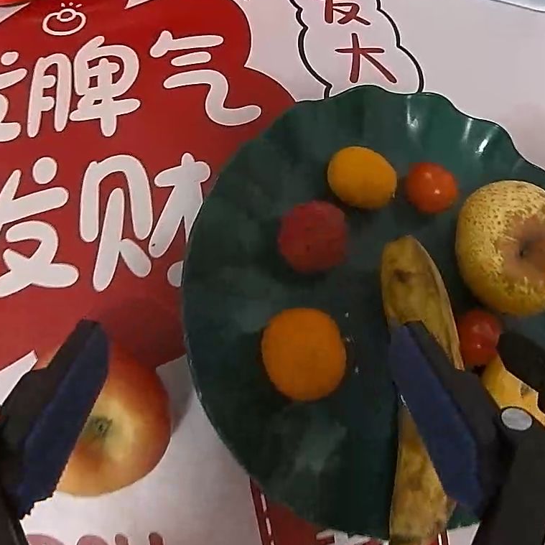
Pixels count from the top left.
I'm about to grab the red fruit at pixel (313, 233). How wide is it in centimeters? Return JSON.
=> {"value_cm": 3.2}
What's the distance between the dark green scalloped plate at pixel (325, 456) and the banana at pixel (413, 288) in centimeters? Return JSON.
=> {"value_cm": 8.5}
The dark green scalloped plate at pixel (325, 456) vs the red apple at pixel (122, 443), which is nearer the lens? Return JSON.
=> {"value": "red apple"}
